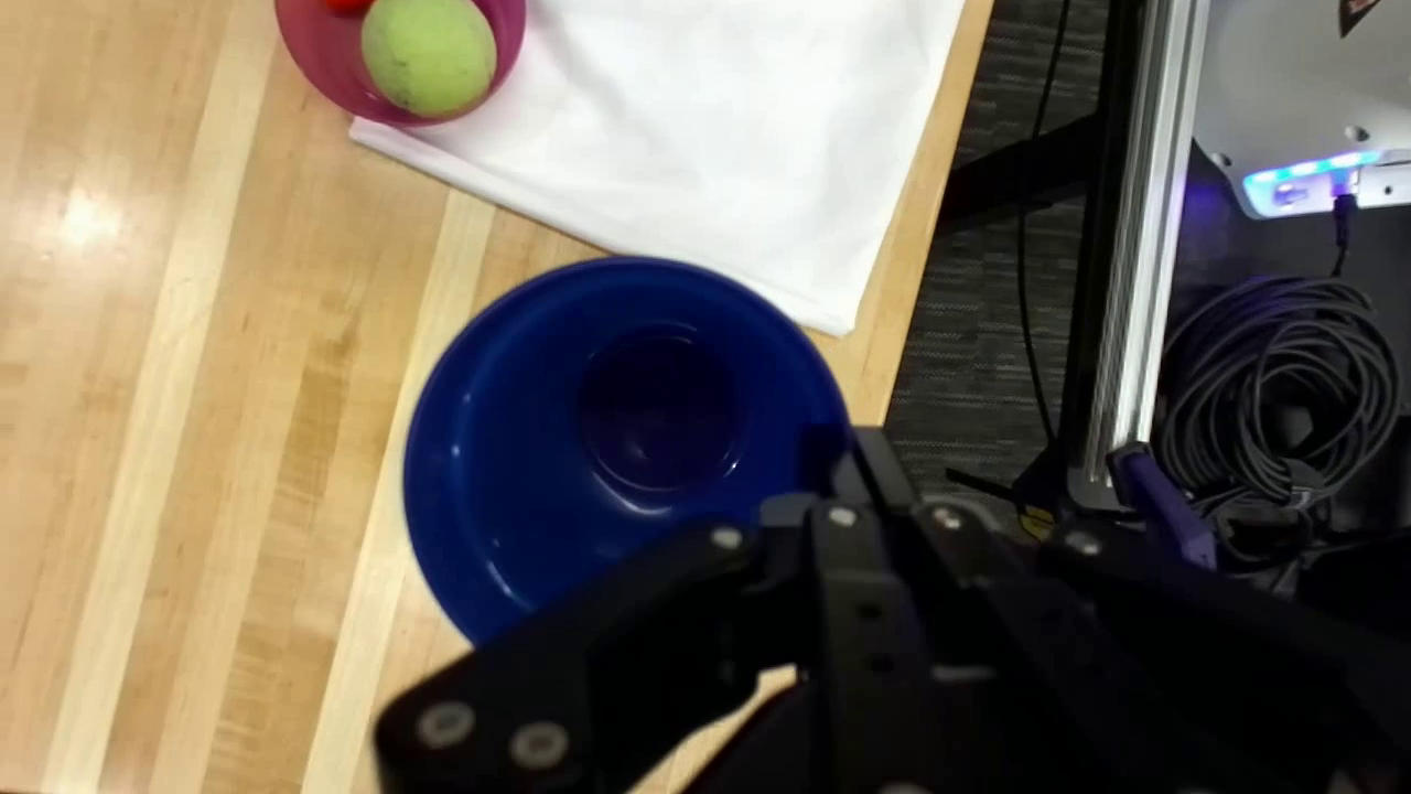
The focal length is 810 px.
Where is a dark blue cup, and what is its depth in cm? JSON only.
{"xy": [496, 441], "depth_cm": 19.3}
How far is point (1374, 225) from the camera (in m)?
0.563
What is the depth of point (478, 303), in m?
0.464
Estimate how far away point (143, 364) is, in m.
0.440
